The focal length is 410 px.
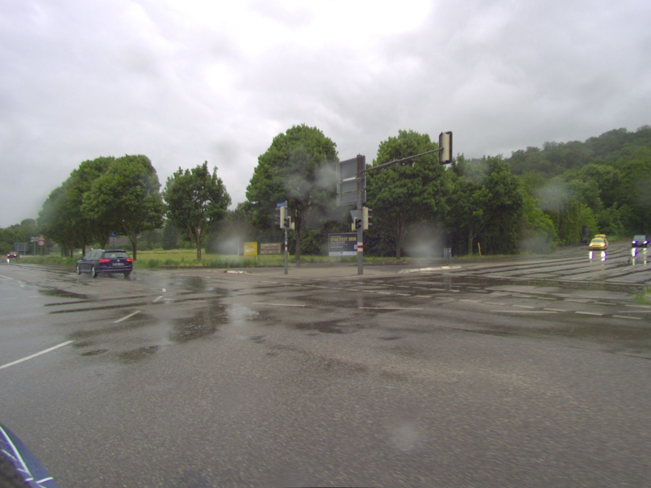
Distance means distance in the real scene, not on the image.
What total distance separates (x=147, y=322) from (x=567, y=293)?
3848 cm

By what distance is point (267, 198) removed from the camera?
110 feet

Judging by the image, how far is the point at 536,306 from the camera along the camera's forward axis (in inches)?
394

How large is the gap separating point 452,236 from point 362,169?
29.1 m

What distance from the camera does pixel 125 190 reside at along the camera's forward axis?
133 ft

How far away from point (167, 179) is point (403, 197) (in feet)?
71.3

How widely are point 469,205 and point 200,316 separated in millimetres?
27200

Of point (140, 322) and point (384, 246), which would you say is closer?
point (140, 322)

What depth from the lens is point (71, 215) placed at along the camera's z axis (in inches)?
1833

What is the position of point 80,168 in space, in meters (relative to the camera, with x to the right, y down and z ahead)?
(-29.00, -8.70, 48.64)

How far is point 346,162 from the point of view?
22152 millimetres

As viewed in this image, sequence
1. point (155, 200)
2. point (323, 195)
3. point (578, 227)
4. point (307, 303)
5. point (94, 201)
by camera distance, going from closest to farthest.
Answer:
point (307, 303) < point (323, 195) < point (94, 201) < point (155, 200) < point (578, 227)

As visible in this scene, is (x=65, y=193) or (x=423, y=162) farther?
(x=65, y=193)

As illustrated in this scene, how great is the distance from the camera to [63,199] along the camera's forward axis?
4696 centimetres

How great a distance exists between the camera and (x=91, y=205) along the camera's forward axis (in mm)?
41625

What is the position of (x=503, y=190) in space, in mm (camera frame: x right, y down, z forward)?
(17225, -5021, 38772)

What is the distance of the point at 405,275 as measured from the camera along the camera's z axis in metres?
20.7

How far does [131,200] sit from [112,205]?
1767 millimetres

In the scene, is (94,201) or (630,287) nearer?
(630,287)

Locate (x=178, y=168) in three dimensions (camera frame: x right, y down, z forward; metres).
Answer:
(-14.09, -7.00, 39.22)

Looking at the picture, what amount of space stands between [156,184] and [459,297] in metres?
38.4

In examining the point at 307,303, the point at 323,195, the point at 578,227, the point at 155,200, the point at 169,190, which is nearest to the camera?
the point at 307,303

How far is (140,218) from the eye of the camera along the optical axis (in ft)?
166
